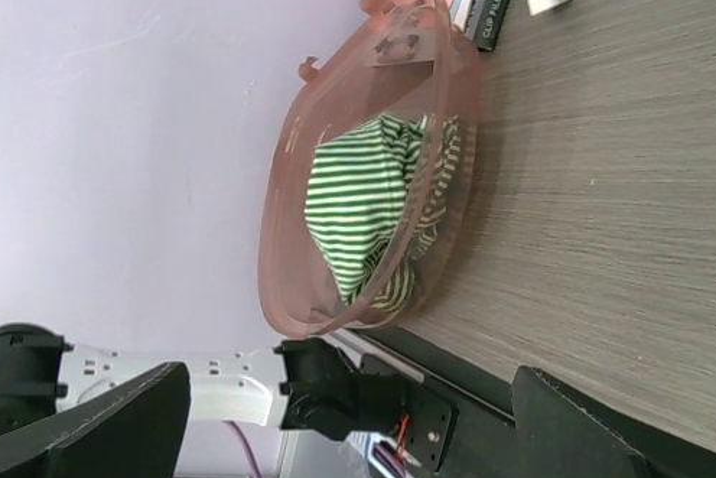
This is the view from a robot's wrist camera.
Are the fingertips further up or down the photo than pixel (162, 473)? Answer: up
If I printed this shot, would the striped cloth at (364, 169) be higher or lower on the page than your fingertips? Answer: higher
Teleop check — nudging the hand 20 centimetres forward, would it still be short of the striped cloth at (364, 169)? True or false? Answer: true
